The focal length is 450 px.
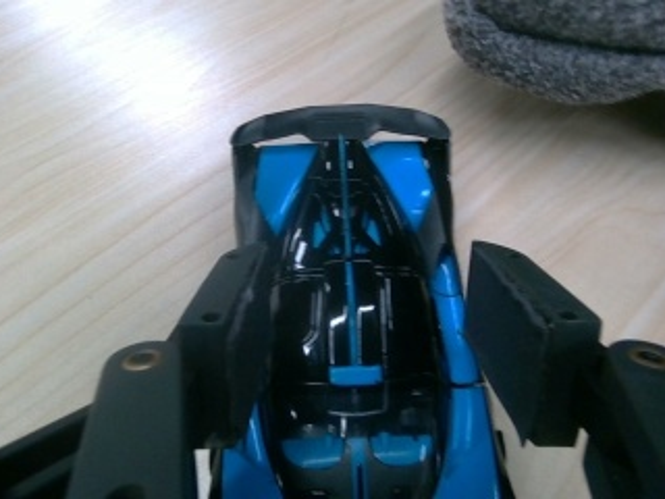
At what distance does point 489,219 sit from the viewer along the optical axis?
16.3 cm

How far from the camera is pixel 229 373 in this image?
0.070 metres

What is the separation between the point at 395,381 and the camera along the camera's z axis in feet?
0.345

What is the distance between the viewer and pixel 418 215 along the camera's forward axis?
0.120 meters

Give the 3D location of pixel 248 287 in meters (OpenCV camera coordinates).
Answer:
(-0.015, 0.007, 0.081)

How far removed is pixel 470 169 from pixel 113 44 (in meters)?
0.182

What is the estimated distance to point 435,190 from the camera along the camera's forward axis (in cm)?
12.5

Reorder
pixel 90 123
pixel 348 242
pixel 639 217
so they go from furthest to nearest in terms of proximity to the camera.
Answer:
pixel 90 123 > pixel 639 217 > pixel 348 242

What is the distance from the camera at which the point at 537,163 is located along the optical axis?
17.8 cm

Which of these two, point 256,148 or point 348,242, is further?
point 256,148

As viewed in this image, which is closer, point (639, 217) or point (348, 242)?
point (348, 242)

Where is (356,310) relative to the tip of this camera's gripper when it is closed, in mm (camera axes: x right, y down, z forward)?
(-3, 5, -18)

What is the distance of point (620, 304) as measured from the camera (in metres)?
0.145

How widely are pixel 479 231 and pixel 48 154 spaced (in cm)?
17.1

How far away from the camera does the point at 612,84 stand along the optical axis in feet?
0.529

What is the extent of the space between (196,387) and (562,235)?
0.138 meters

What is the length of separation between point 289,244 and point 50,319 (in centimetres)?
9.1

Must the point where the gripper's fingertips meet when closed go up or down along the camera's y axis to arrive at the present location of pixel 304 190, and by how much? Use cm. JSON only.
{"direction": "up", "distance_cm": 2.4}

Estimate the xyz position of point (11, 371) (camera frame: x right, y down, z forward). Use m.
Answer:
(-0.097, 0.037, 0.134)

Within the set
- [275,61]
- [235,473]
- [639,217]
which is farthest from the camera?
[275,61]

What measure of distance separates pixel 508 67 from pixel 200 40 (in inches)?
5.74

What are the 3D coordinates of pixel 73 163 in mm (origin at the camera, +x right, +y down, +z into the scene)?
(-104, -35, 178)

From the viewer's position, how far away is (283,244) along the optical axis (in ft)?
0.353

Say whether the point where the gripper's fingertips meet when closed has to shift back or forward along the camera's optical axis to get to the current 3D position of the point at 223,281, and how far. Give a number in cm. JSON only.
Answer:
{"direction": "back", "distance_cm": 3.1}

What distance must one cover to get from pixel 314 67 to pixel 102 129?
98 millimetres

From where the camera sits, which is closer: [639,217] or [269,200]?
[269,200]

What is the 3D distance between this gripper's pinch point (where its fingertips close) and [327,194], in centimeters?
2.5
